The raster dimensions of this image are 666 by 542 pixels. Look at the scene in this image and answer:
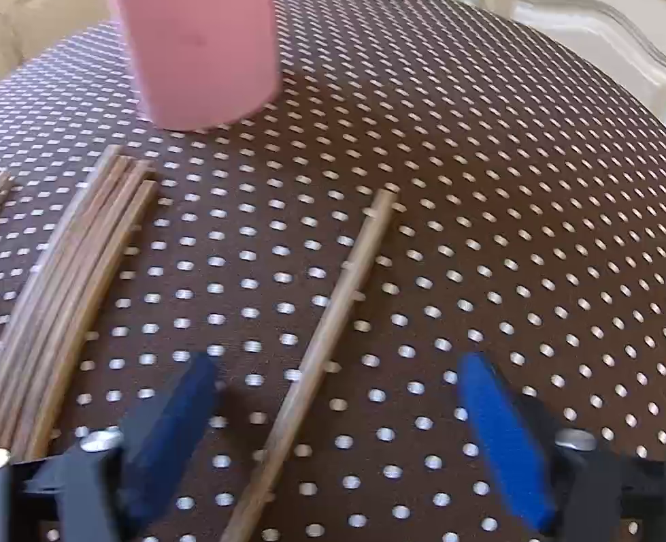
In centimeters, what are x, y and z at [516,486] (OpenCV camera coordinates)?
(3.8, 4.6, 7.4)

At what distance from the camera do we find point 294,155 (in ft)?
0.602

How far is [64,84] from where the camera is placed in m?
0.240

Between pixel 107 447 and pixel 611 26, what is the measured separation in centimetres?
61.0

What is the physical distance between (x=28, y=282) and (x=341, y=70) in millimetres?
201

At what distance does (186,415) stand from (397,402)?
0.062m

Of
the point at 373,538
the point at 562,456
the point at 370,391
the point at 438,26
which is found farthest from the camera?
the point at 438,26

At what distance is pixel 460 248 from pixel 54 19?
3.394ft

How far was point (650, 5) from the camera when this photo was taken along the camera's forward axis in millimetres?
319

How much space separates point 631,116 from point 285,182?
9.13 inches

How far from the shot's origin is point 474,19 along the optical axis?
0.284 metres

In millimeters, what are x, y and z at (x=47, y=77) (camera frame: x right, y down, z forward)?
(-229, -149, 251)

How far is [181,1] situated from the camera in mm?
141

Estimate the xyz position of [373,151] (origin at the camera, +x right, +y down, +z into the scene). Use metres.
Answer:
(0.018, -0.054, 0.186)

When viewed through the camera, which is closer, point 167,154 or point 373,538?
point 373,538

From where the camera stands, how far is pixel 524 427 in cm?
7.9

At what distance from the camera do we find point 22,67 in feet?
0.891

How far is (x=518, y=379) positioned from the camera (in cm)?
12.3

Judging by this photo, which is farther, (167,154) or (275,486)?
(167,154)

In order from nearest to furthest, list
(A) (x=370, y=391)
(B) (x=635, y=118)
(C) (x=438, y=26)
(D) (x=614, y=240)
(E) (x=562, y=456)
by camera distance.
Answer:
(E) (x=562, y=456), (A) (x=370, y=391), (D) (x=614, y=240), (B) (x=635, y=118), (C) (x=438, y=26)

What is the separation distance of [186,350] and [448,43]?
0.256 meters

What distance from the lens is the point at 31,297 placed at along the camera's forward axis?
0.137 metres

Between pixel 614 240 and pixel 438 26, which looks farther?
pixel 438 26
